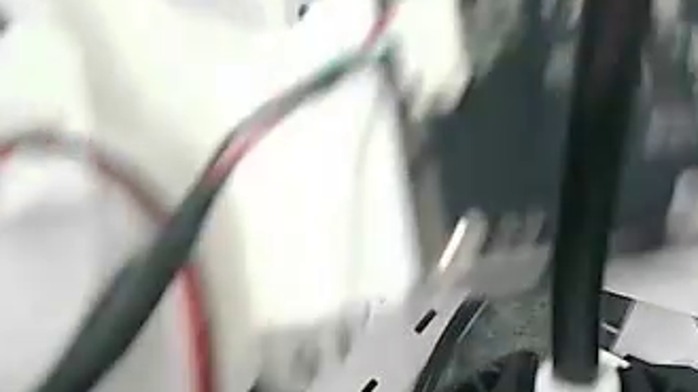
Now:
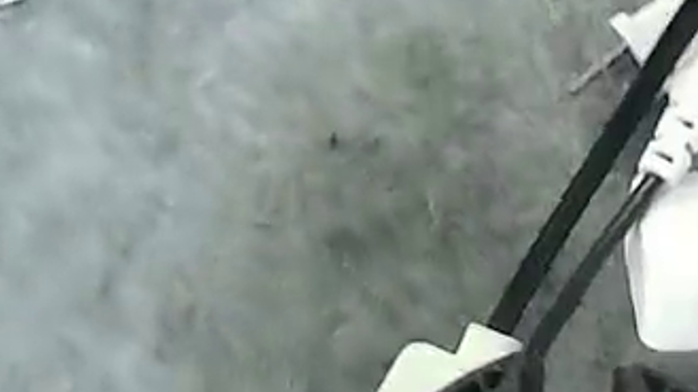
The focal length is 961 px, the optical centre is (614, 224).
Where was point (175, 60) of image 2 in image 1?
out of view
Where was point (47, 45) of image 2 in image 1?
out of view
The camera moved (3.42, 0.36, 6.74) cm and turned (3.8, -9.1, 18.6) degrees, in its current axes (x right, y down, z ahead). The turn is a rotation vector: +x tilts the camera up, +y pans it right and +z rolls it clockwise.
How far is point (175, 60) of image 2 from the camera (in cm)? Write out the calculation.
Match in image 1: out of view, so can't triangulate
Depth ≈ 22.5 cm
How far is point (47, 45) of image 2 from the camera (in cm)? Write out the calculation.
Match in image 1: out of view, so can't triangulate
Depth ≈ 22.7 cm
